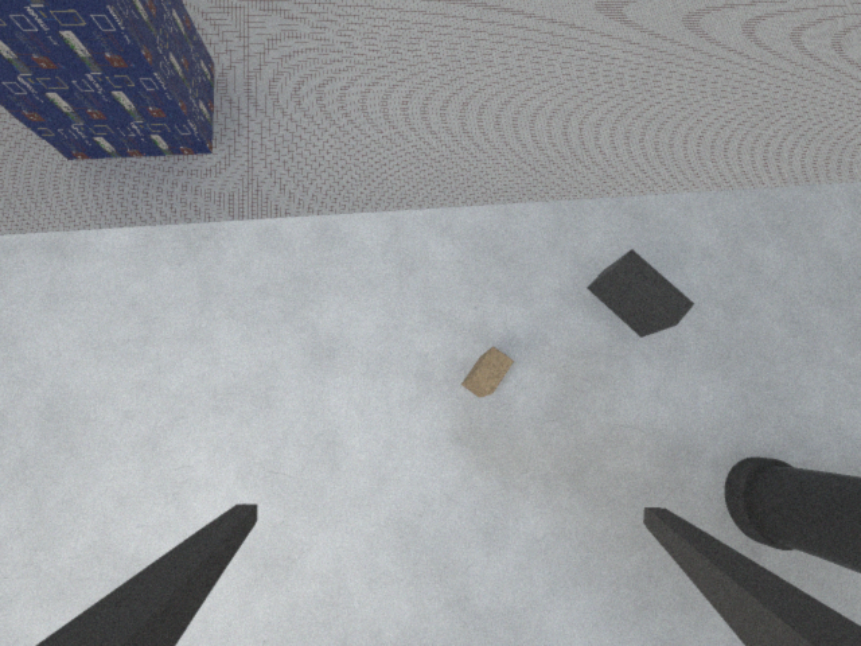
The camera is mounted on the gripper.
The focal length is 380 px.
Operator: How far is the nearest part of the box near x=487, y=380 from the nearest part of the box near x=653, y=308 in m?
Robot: 0.153
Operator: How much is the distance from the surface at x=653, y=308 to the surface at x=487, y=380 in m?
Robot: 0.200
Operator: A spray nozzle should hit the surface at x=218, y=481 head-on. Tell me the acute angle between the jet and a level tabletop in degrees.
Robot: 90
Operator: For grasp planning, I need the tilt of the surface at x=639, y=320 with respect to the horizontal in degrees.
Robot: 90
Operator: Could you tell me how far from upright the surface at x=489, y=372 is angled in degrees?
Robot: 90
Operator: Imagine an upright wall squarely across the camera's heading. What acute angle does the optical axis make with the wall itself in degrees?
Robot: 15
